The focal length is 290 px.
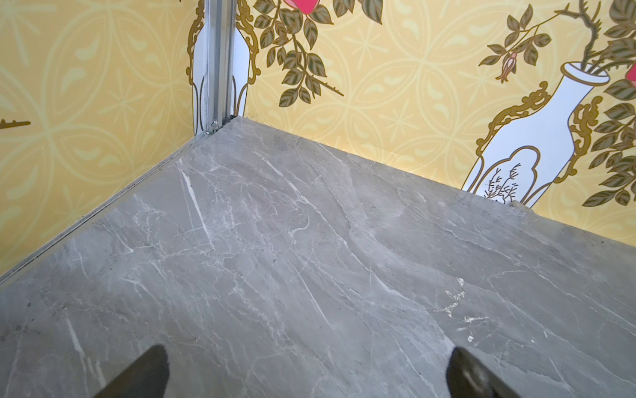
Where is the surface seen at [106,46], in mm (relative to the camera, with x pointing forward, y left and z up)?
(282, 219, 147)

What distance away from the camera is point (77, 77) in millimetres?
262

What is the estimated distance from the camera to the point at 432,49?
44.2 cm

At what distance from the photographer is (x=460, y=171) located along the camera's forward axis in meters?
0.525

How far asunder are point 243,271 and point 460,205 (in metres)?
0.359

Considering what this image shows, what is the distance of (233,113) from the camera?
54.4 cm

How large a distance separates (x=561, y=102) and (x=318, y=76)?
369 mm

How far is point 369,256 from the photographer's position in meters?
0.320

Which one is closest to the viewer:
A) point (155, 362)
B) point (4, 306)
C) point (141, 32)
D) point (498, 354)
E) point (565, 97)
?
point (155, 362)

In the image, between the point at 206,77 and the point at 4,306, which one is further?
the point at 206,77

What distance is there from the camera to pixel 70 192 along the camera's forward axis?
11.42 inches

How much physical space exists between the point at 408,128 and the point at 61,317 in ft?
1.627

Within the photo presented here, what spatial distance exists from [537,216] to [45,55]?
667mm

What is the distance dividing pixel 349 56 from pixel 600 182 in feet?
1.491

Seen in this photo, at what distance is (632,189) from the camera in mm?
493

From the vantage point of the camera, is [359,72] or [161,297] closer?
[161,297]

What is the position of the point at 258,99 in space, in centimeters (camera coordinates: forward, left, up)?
(52.3, 11.1, 17.2)

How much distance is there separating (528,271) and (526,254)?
0.036 metres

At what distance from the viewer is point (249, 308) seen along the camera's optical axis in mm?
234

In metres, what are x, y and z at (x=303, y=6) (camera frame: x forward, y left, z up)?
(0.444, 0.024, 0.279)

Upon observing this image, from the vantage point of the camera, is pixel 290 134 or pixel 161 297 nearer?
pixel 161 297

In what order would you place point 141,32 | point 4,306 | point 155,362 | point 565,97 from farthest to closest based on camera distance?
1. point 565,97
2. point 141,32
3. point 4,306
4. point 155,362

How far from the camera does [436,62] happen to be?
44.9 centimetres
